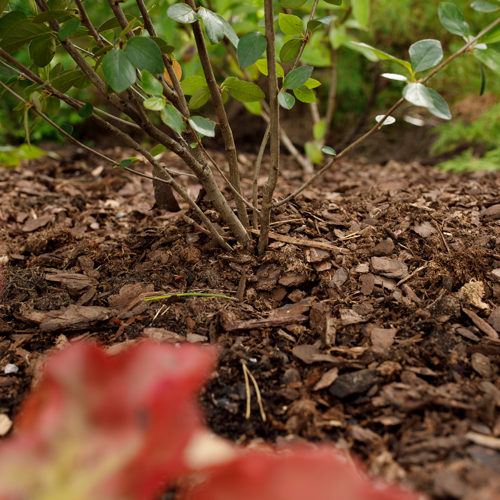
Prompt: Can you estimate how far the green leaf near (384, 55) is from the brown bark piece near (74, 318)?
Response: about 32.7 centimeters

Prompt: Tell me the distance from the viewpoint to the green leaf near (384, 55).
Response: about 41.9 centimeters

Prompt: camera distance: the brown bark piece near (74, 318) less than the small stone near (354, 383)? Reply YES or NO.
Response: NO

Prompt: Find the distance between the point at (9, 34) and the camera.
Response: about 40.5 centimeters

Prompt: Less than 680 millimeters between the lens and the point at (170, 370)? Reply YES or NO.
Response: YES

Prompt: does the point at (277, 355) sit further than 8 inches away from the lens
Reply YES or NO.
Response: YES

